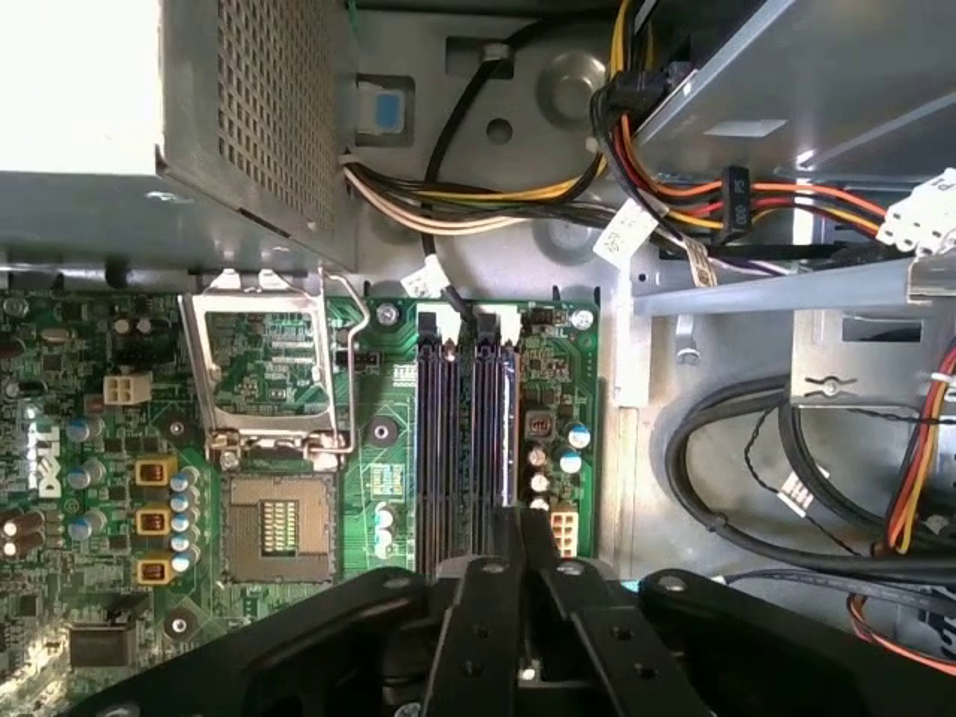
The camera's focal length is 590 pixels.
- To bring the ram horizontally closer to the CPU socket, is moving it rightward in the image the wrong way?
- Yes.
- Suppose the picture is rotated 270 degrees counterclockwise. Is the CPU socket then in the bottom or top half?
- Top.
